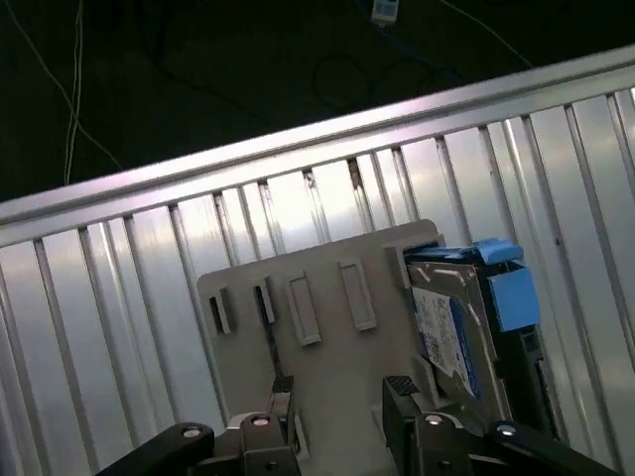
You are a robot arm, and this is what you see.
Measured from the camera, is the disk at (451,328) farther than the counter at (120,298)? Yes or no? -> No
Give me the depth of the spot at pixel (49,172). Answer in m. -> 1.167
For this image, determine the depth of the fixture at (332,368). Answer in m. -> 0.328
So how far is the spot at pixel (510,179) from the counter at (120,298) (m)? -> 0.354
